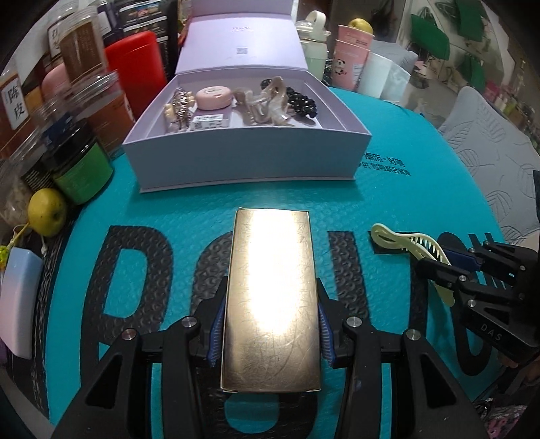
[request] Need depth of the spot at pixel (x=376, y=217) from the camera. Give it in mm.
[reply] 179 mm
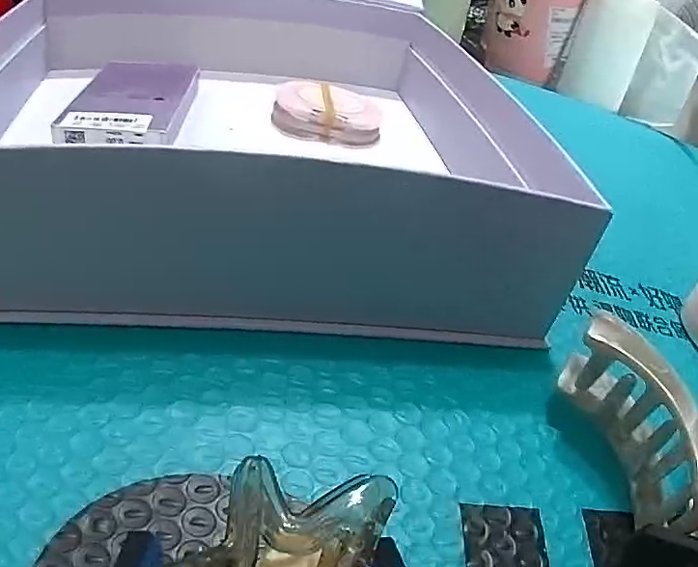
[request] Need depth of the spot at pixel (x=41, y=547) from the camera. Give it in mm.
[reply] 108 mm
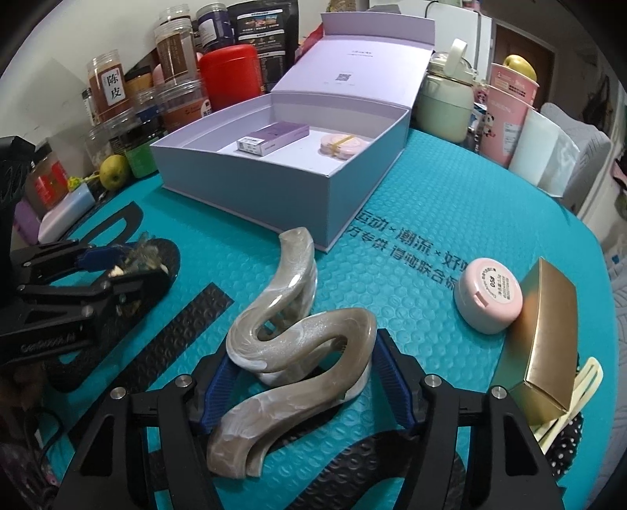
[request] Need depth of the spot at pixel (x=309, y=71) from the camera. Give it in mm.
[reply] 295 mm
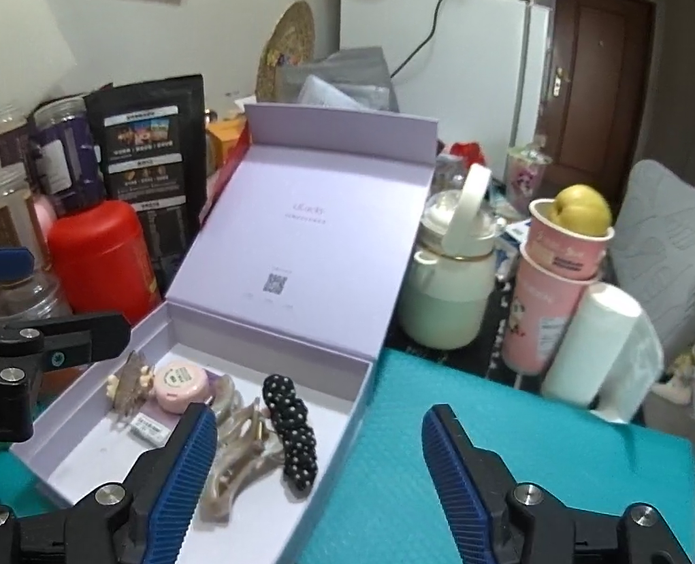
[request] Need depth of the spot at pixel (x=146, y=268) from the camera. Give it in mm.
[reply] 389 mm
